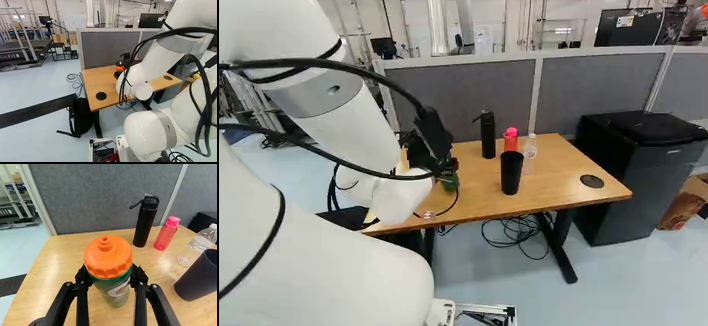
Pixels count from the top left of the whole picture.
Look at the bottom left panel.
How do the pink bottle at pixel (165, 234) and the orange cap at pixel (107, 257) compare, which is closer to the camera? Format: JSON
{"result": "orange cap"}

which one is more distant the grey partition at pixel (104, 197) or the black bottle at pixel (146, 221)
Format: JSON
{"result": "grey partition"}

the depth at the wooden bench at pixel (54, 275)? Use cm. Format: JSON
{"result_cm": 32}

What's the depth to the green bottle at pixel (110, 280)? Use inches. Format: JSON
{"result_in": 4}

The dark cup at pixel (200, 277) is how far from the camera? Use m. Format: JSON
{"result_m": 0.20}

